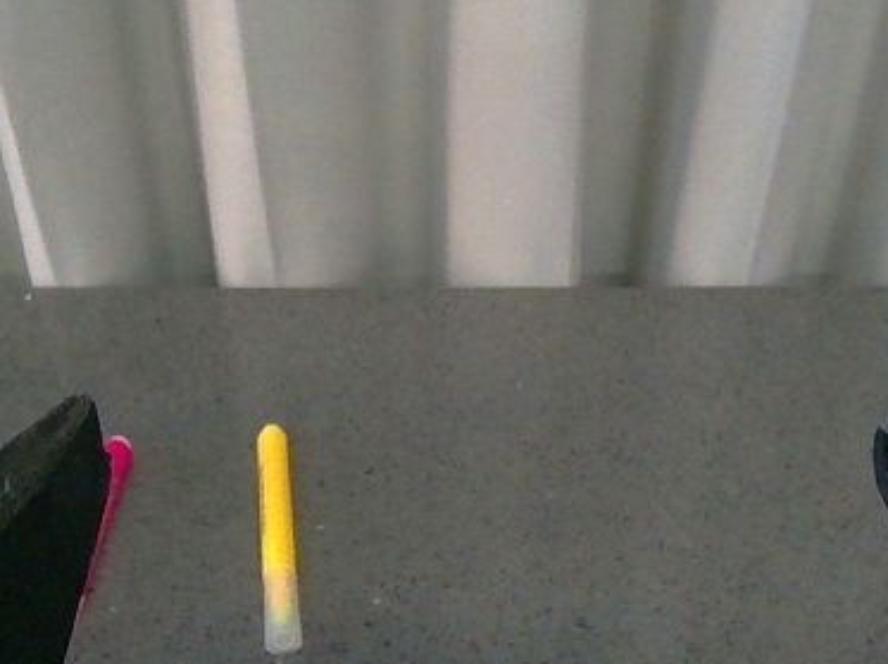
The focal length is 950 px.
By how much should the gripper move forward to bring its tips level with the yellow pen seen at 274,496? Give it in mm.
261mm
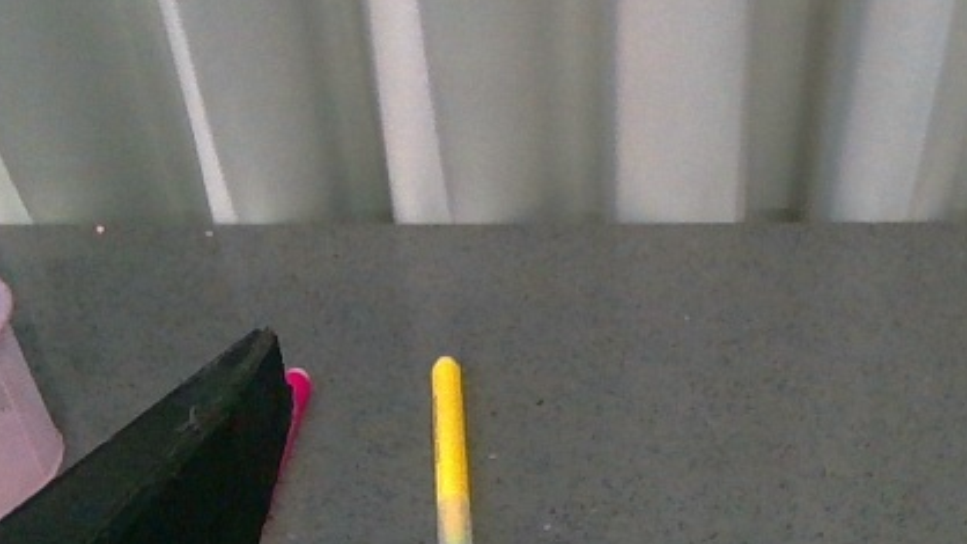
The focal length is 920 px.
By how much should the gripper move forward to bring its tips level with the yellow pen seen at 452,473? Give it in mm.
231mm
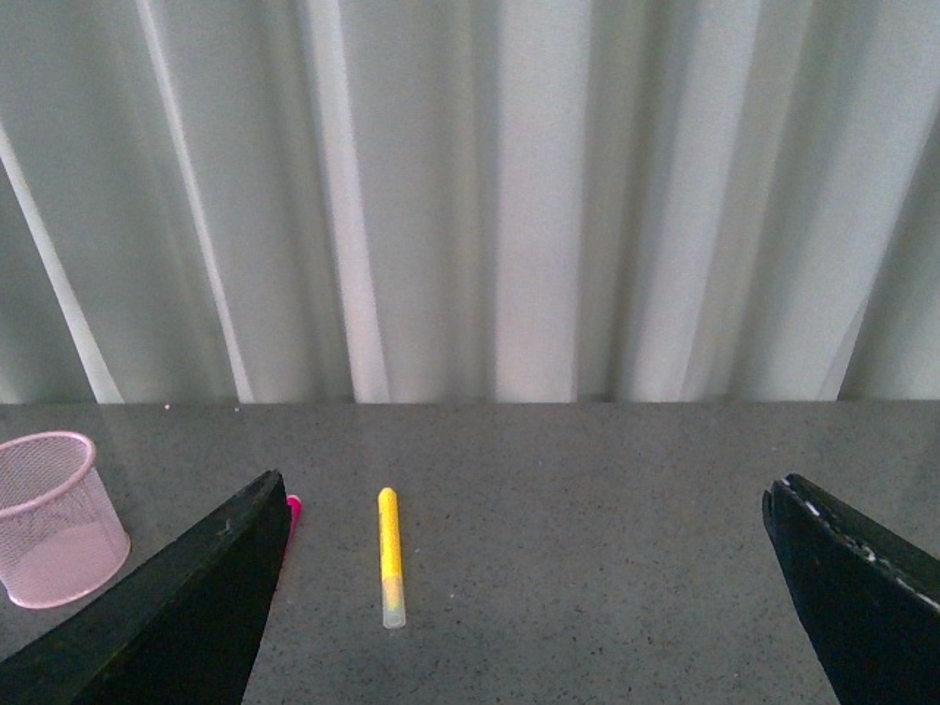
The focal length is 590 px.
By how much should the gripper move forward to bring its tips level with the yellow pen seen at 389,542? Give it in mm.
250mm
